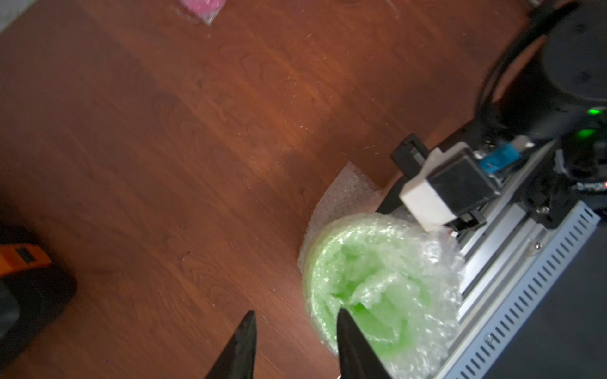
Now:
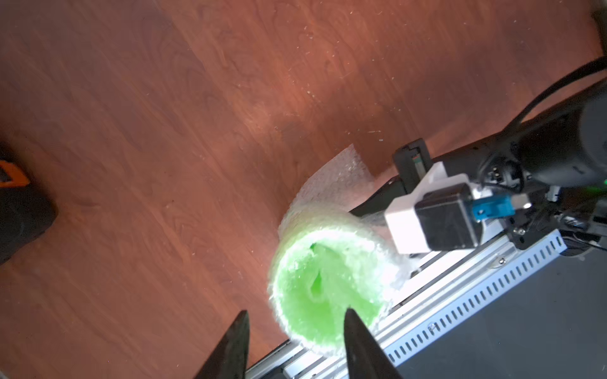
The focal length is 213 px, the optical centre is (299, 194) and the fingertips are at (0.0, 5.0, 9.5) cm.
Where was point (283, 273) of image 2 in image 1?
[318, 286]
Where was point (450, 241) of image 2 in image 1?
[471, 198]
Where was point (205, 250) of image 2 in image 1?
[226, 298]
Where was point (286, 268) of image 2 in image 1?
[321, 280]
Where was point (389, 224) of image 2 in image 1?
[408, 204]
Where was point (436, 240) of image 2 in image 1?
[458, 203]
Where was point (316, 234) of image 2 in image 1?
[344, 234]
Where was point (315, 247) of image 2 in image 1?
[346, 249]
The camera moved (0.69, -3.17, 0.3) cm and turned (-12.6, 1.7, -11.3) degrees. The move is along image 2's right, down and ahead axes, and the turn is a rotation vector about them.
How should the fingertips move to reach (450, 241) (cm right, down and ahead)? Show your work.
Same point in image 1: (471, 198)
Lens distortion: small
Corrected for the turn = (471, 198) rotated by (12.6, -1.7, 11.3) degrees = (462, 184)
Parallax in y = 184 - 241 = -57 px
Pixels from centre = 184 - 194 = -10 px
Depth = (focal length * move down - pixels from centre * move ahead) / parallax = (213 * (-3.17) - (-10) * 0.3) / (-57) = (-675.21 - (-3)) / (-57) = -672.21 / (-57) = 11.8 cm
Right of the camera ~ 8.4 cm
Down from the camera ~ 2.4 cm
Offset = (right, down, depth) - fingertips = (8.4, 2.4, 11.8) - (0.0, 5.0, 9.5) = (8.4, -2.6, 2.3) cm
Between the fingers? no
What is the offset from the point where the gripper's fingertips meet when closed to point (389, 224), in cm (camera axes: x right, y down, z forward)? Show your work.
Same point in image 1: (408, 204)
Lens distortion: small
Corrected for the turn = (408, 204) rotated by (12.6, -1.7, 11.3) degrees = (401, 178)
Parallax in y = 178 - 224 = -46 px
Pixels from centre = 178 - 194 = -16 px
Depth = (focal length * move down - pixels from centre * move ahead) / parallax = (213 * (-3.17) - (-16) * 0.3) / (-46) = (-675.21 - (-4.8)) / (-46) = -670.41 / (-46) = 14.6 cm
Right of the camera = (x - centre x) * depth / focal length = (389 - 299) * 14.6 / 213 = 6.2 cm
Down from the camera = (y - centre y) * depth / focal length = (224 - 194) * 14.6 / 213 = 2.1 cm
Offset = (right, down, depth) - fingertips = (6.2, 2.1, 14.6) - (0.0, 5.0, 9.5) = (6.2, -2.9, 5.1) cm
Between the fingers? no
